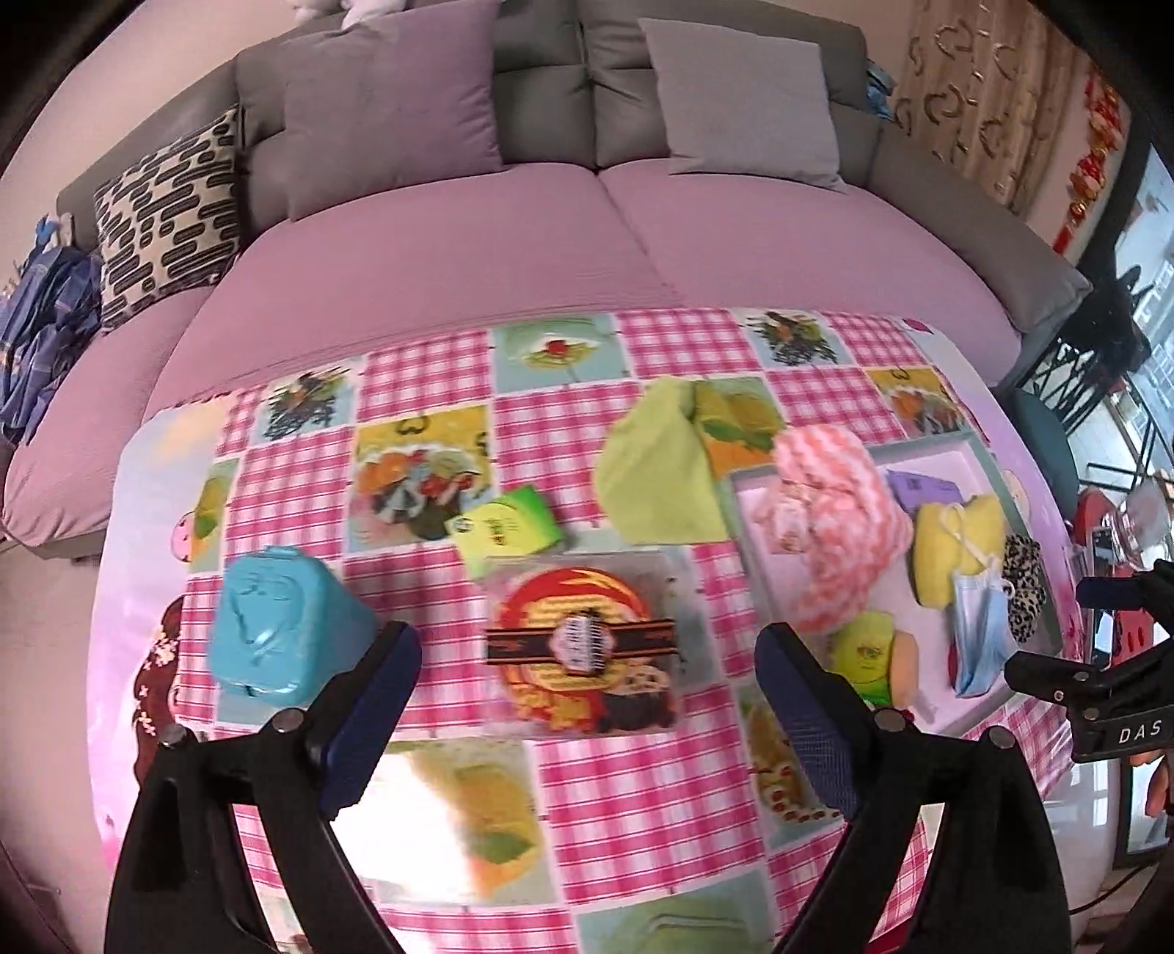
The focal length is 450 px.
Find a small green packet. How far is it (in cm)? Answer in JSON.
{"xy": [507, 521], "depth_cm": 28.4}
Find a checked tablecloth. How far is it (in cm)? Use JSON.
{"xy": [602, 800], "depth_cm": 22.4}
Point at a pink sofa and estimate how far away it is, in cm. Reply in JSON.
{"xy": [513, 243], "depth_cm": 51.5}
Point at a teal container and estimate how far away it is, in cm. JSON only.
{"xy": [279, 630], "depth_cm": 18.0}
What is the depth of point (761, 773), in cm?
22.9
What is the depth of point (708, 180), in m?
0.633
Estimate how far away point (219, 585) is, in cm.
27.5
